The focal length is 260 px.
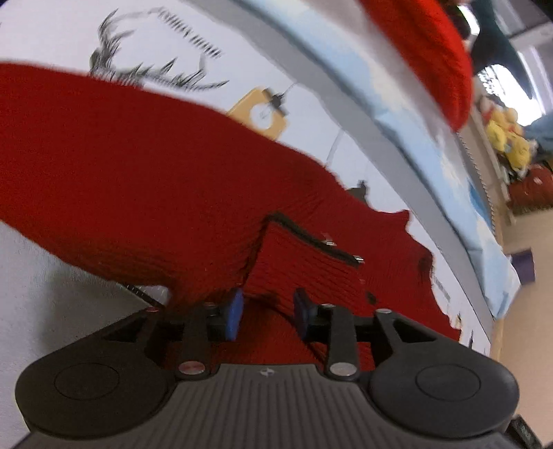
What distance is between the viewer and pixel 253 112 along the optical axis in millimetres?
252

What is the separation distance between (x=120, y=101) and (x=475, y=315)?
89.1 cm

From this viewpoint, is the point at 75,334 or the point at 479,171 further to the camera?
the point at 479,171

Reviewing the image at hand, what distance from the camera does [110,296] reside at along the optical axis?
0.148 metres

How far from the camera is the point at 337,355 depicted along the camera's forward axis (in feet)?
0.217

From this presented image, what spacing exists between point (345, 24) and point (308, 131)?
1.108 ft

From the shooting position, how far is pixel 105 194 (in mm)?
144

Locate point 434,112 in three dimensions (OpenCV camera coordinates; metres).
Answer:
(0.391, -0.279, 0.474)

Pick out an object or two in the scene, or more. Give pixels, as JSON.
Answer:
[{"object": "black zip", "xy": [311, 238]}, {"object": "printed bedsheet", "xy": [51, 35]}]

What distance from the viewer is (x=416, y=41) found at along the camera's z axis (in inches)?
14.11

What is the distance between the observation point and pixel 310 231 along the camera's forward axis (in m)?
0.230

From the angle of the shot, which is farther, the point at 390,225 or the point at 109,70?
the point at 390,225

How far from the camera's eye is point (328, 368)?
6.0 cm

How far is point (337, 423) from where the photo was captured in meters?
0.041

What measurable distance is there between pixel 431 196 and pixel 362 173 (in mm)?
258

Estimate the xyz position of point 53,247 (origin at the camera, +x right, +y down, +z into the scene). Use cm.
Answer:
(-14.2, 1.1, 12.4)

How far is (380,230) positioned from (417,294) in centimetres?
11.8

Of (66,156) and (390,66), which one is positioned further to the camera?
(390,66)
